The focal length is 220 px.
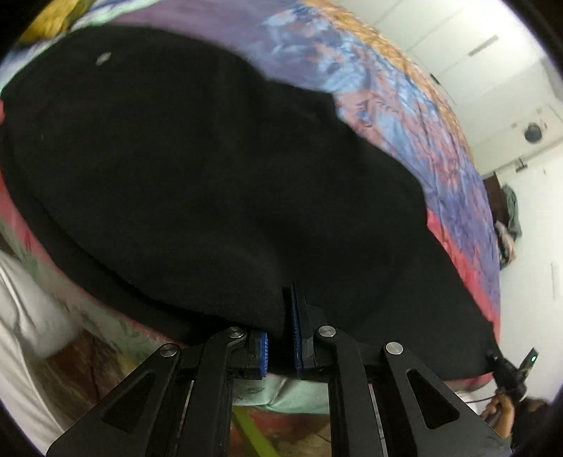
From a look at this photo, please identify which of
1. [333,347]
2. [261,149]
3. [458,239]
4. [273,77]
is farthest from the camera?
[458,239]

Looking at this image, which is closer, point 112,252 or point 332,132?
point 112,252

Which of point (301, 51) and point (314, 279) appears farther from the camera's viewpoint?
point (301, 51)

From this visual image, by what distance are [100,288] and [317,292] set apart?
132 mm

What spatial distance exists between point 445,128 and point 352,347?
831mm

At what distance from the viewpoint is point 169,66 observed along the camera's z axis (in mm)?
135

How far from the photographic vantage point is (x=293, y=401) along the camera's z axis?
4.48 inches

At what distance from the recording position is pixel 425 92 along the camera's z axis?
0.622 meters

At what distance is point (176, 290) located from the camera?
0.092 metres

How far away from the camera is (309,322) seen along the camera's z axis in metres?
0.080

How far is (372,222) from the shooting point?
6.90 inches

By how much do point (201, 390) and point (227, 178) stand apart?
0.123 meters

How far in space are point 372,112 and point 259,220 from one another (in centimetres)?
30.9

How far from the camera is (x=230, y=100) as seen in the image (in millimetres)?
155

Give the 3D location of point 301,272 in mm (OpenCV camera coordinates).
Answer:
(13, 28, 136)

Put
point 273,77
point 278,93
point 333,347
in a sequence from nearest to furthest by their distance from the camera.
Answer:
1. point 333,347
2. point 278,93
3. point 273,77

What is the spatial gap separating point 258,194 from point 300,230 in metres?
0.036

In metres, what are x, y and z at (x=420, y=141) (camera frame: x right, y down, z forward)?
(0.297, -0.187, 0.368)

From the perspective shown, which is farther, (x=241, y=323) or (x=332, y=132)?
(x=332, y=132)

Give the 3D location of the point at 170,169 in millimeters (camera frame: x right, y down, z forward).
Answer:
(-71, -38, 123)

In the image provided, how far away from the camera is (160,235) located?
10.7 cm

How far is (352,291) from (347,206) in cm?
6.8

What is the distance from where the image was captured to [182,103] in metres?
0.135
